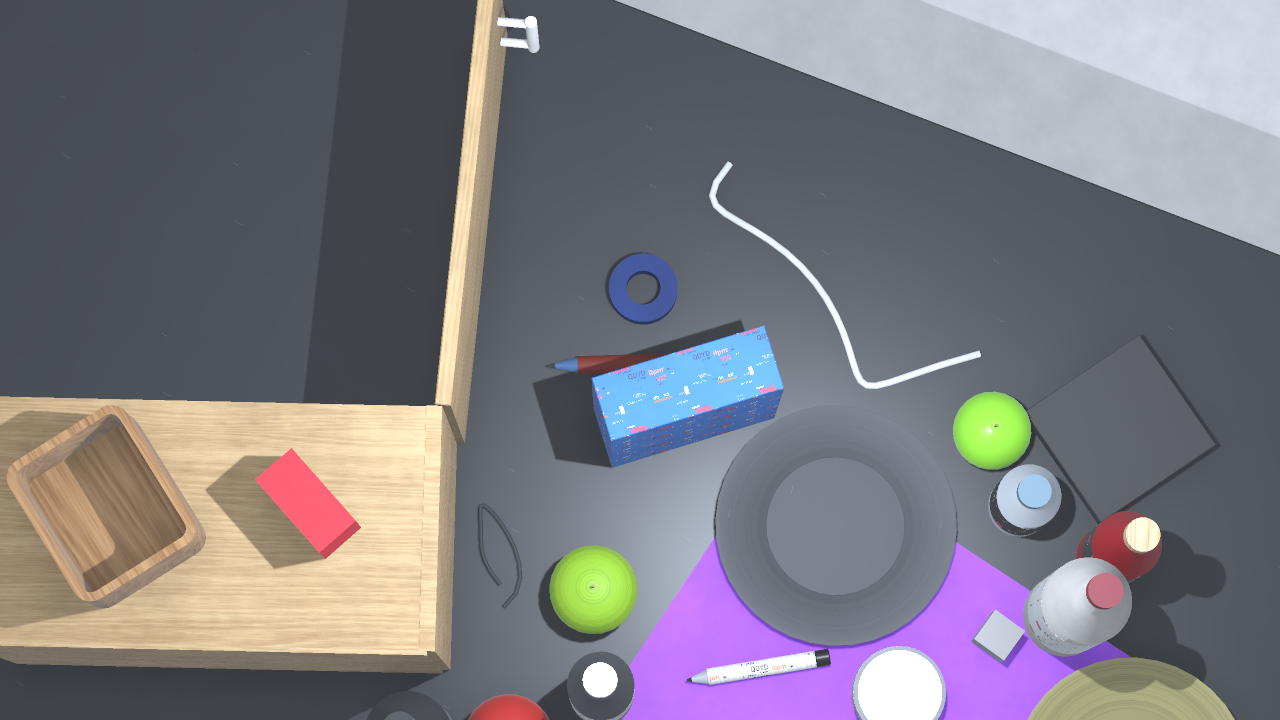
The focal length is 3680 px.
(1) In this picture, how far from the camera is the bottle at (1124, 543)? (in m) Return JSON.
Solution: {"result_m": 3.22}
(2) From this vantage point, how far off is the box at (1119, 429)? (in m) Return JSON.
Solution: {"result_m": 3.42}
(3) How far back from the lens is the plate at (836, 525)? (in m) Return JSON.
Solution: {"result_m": 3.42}
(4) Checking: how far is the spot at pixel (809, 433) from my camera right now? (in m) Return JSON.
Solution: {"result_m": 3.43}
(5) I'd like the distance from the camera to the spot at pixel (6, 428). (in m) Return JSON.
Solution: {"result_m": 3.15}
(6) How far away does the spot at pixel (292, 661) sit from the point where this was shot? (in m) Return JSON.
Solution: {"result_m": 3.27}
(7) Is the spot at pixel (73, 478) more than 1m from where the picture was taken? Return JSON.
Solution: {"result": true}
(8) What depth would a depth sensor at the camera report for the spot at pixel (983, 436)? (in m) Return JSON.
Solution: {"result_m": 3.38}
